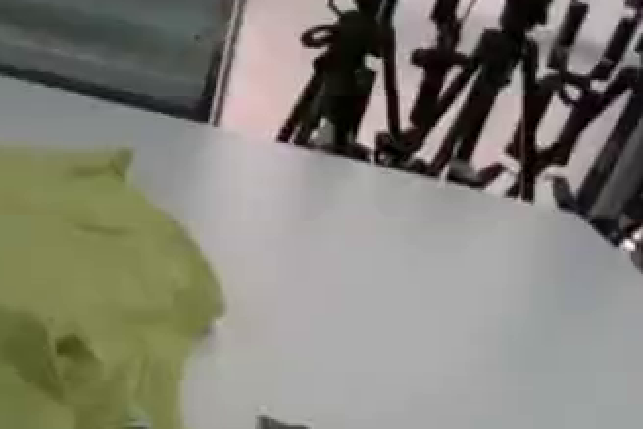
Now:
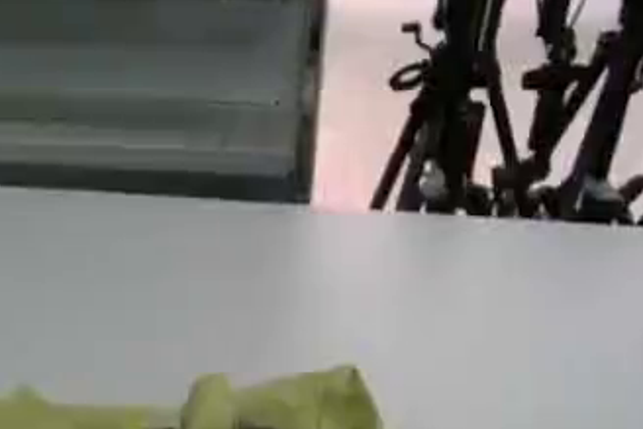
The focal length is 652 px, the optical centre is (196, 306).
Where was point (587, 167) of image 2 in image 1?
[455, 147]
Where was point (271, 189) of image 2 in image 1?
[180, 111]
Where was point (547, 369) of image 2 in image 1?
[353, 263]
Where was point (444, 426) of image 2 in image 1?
[264, 284]
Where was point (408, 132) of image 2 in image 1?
[310, 87]
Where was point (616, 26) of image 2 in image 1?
[497, 25]
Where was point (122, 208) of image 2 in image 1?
[34, 96]
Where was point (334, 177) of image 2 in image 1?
[239, 119]
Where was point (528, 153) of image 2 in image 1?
[409, 125]
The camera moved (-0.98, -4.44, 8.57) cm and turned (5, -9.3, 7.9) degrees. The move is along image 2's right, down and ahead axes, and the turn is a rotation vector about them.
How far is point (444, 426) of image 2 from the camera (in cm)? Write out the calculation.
Match in image 1: (264, 284)
Lens distortion: small
Corrected for the turn = (264, 284) rotated by (-5, 9.3, -7.9) degrees = (374, 324)
Shift in y = 324 - 426 = -102 px
Pixels from centre = 324 - 306 = 18 px
Depth = (focal length * move down - pixels from centre * move ahead) / shift = (652 * (-4.44) - 18 * 8.57) / (-102) = (-2894.88 - 154.26) / (-102) = -3049.14 / (-102) = 29.9 cm
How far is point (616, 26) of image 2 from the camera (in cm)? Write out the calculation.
Match in image 1: (497, 25)
Lens distortion: too large to triangulate
Estimated depth ≈ 103.2 cm
